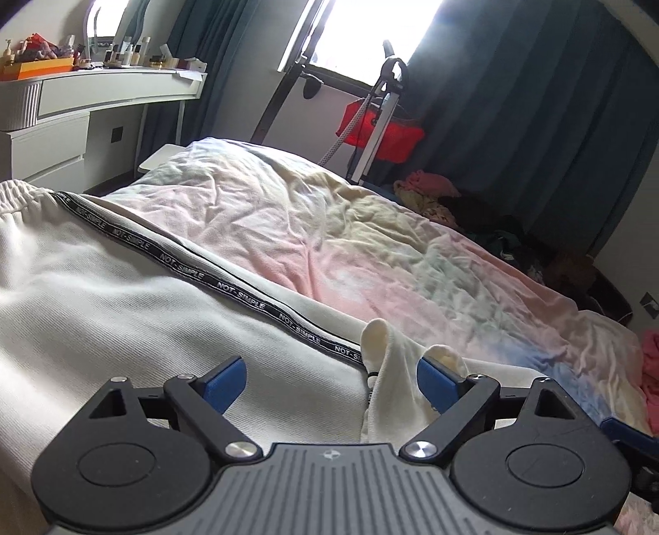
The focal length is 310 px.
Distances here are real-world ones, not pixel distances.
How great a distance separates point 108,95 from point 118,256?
3.717 feet

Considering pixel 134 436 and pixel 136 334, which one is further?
pixel 136 334

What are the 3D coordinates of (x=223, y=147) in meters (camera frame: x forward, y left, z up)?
(0.565, 0.229, 0.295)

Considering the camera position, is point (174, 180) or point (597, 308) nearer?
point (174, 180)

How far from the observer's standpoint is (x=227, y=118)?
160.4cm

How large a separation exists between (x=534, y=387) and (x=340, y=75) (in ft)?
6.215

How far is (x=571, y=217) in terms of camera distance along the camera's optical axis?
60.08 inches

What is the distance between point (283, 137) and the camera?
162.8 centimetres

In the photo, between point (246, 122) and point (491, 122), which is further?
point (246, 122)

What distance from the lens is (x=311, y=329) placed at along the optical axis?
0.862ft

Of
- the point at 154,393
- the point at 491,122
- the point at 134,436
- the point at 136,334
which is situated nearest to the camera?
the point at 134,436

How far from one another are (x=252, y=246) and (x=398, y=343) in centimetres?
20.5

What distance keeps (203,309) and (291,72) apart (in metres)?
0.973

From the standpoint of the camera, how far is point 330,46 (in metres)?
1.439

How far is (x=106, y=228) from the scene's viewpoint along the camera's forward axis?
214mm

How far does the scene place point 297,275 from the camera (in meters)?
0.361

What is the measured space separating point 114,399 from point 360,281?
14.48 inches

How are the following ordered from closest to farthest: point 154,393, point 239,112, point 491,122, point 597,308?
point 154,393, point 597,308, point 491,122, point 239,112

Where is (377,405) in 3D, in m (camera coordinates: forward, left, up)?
(0.217, -0.033, -0.088)

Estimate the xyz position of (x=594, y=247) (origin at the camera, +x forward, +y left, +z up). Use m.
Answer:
(1.602, -1.888, 0.292)

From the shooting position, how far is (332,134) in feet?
5.232

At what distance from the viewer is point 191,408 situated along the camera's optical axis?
7.6cm

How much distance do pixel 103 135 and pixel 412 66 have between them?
1.728 meters
